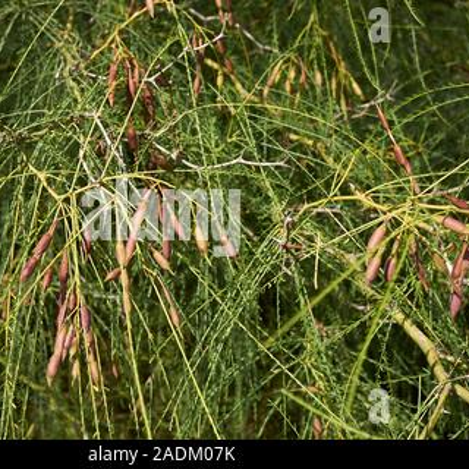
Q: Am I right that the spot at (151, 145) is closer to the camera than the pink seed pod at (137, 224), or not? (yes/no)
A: No
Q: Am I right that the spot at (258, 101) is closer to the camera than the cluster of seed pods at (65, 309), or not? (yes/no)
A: No
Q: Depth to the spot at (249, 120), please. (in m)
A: Approx. 1.897 meters
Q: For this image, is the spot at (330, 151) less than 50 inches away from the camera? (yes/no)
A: No
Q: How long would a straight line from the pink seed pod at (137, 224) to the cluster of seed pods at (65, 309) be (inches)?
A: Approx. 4.7 inches
